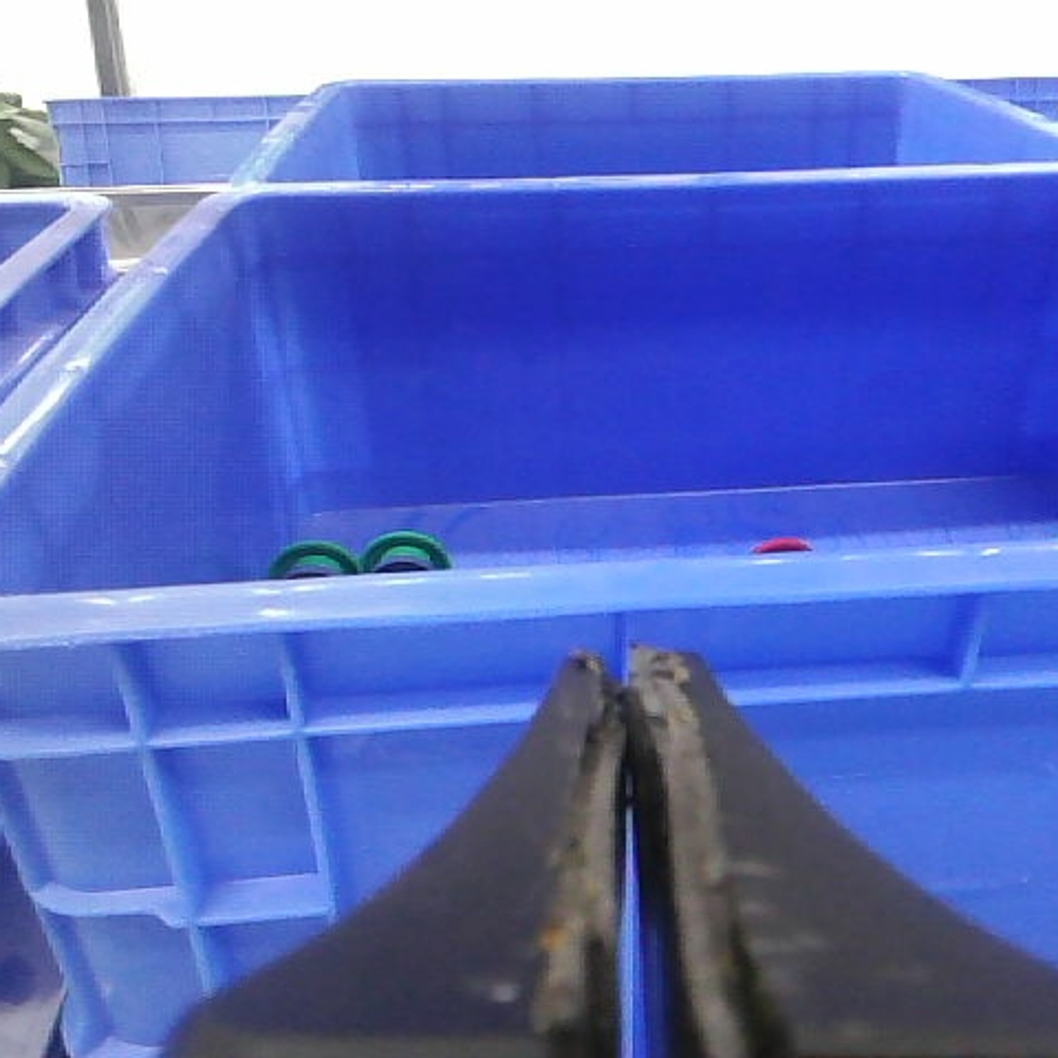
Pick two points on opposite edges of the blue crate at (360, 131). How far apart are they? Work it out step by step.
Actual span ≈ 43.2 cm
Edge pixels: (273, 133), (1035, 116)
Span in pixels = √((1035 − 273)² + (133 − 116)²) = 762 px
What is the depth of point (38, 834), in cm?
22.4
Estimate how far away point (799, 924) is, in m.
0.06
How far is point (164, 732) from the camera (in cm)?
20.7
